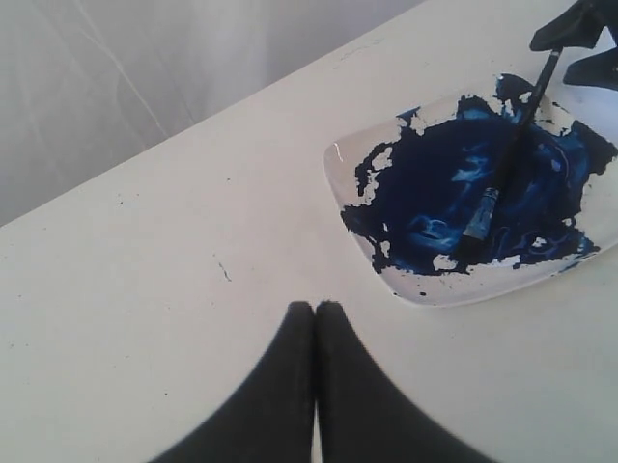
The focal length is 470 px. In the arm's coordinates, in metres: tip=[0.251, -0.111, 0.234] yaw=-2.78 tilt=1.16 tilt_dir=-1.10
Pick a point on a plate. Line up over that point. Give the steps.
Plate: at (435, 288)
Spot straight below the gripper: below the picture
Offset right in the picture ≈ 0.051 m
Offset up in the picture ≈ 0.167 m
Picture right, in the arm's axes = (cos(yaw), sin(yaw)) = (cos(-2.78), sin(-2.78)) = (-0.935, -0.354)
Picture up, in the arm's axes = (-sin(yaw), cos(yaw)) = (0.354, -0.935)
Move = offset right × picture right + offset up × picture up = 0.051 × (-0.935, -0.354) + 0.167 × (0.354, -0.935) = (0.011, -0.174) m
Goal = tip + move = (0.251, -0.111) + (0.011, -0.174) = (0.262, -0.285) m
Length of the move = √(0.011² + (-0.174)²) = 0.174 m
Lined up to begin with (within 0.02 m)? 0.174 ≥ 0.02, so no
